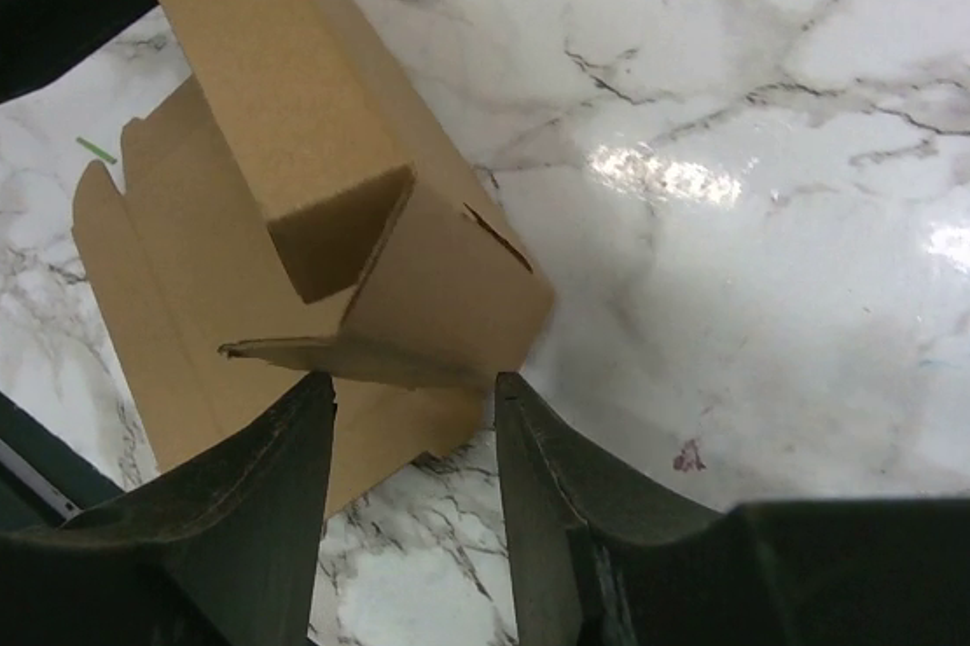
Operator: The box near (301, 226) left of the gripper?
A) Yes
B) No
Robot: A
